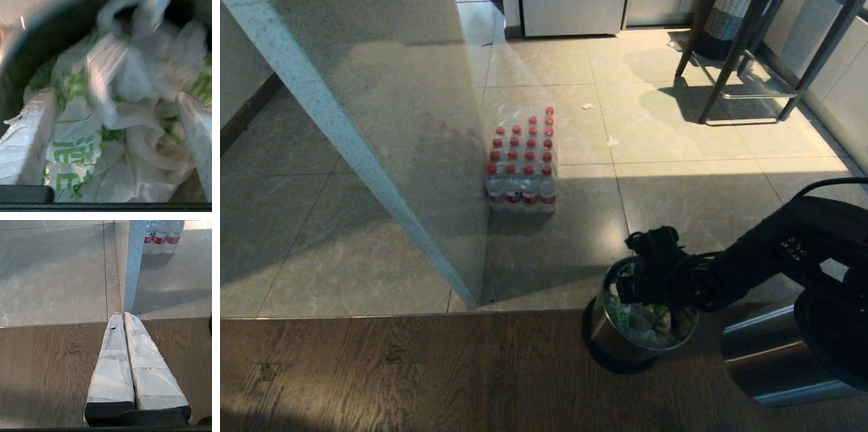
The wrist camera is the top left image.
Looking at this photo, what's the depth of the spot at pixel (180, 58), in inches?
7.4
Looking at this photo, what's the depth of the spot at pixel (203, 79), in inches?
7.8
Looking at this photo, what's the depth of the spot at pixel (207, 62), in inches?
7.4
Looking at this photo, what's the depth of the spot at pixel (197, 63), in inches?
7.5
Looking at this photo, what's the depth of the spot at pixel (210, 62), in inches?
7.4
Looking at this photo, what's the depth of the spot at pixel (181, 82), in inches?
8.0
